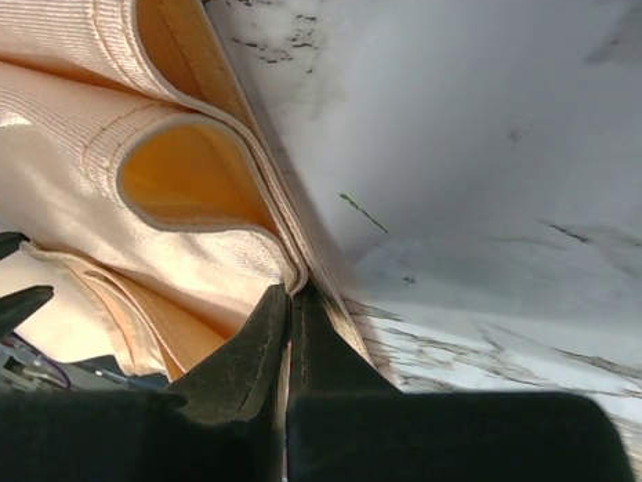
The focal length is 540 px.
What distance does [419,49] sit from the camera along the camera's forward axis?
68 mm

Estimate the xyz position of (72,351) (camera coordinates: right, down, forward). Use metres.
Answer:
(-0.142, 0.063, 0.309)

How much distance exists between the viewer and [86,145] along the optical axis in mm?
80

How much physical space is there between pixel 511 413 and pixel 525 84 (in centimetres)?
4.7

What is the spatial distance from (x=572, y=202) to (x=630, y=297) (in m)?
0.028

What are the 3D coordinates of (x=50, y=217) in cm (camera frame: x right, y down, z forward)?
(-8.7, -0.8, 17.3)

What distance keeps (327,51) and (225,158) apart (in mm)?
34

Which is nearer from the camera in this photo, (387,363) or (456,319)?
(456,319)

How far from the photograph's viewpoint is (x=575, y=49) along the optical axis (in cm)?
6.0

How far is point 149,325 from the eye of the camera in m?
0.195

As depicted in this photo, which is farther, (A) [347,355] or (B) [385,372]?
(B) [385,372]

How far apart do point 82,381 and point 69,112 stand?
66.9 cm

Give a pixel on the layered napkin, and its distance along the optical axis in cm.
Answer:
[36,73], 8.8 cm

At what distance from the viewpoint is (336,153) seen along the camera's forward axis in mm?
94

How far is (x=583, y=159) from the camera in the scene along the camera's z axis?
0.241ft

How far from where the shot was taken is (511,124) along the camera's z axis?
7.3cm

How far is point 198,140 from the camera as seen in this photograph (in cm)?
9.9

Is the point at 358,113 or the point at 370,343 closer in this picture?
the point at 358,113
